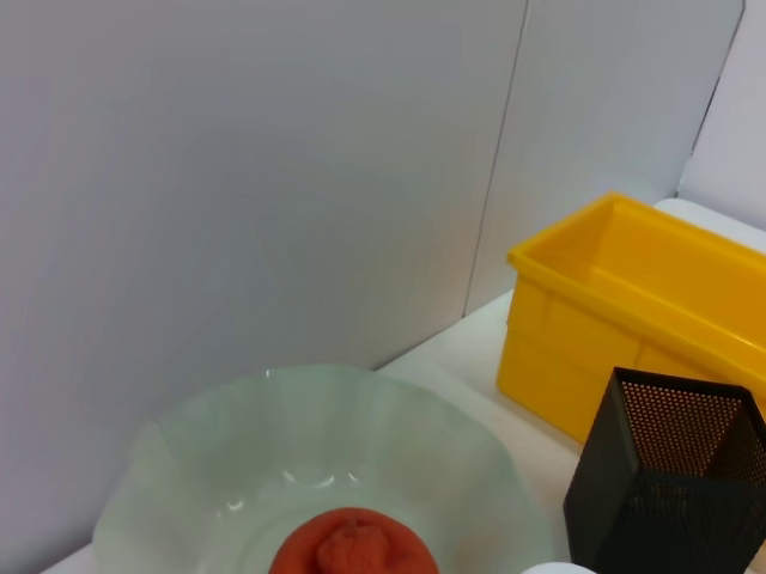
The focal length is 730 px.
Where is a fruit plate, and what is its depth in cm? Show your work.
Position in the image: (216, 455)
Edge pixels: (128, 469), (514, 469)
Size in the image = 514 - 128 = 386 px
Actual size ≈ 20.2 cm
Depth = focal length × actual size / size in the image = 730 × 20.2 / 386 = 38.2 cm
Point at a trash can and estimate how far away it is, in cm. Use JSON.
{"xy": [599, 312], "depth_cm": 43.2}
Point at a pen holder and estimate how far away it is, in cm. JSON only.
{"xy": [670, 477], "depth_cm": 33.2}
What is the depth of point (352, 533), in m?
0.345
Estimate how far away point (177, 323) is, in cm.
37.9
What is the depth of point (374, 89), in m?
0.403
